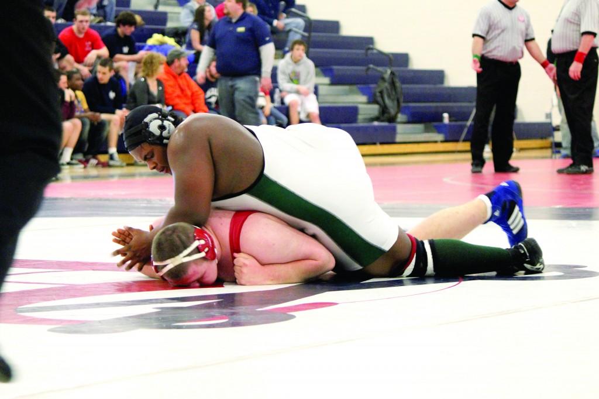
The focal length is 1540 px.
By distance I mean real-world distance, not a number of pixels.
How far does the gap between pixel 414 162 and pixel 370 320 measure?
47.4ft

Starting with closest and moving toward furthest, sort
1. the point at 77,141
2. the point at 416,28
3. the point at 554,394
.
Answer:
the point at 554,394 < the point at 77,141 < the point at 416,28

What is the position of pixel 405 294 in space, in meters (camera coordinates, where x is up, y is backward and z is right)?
(-0.26, -4.27, 0.29)

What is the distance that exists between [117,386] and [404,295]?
173 centimetres

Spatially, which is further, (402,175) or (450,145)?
(450,145)

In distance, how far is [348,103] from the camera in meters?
22.6

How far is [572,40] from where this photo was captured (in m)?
12.7

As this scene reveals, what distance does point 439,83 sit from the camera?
24.9 metres

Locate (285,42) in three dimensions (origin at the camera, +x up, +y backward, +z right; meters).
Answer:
(2.33, -22.94, -0.21)

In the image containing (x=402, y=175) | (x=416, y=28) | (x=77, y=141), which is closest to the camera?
(x=402, y=175)

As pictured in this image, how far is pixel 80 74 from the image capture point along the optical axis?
53.2 feet

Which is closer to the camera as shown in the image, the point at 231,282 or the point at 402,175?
the point at 231,282

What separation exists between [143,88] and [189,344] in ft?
42.4

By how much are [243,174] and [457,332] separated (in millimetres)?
1306

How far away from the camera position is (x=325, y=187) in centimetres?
452

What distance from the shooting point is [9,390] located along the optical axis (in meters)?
2.55

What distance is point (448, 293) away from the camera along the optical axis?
4.29m

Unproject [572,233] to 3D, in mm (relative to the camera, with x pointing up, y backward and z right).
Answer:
(-146, -6612, 1168)

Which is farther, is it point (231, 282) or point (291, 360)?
point (231, 282)

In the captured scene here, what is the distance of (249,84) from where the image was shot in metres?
14.4

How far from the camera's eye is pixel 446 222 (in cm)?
535

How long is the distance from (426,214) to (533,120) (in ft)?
53.1

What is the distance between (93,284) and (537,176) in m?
8.58
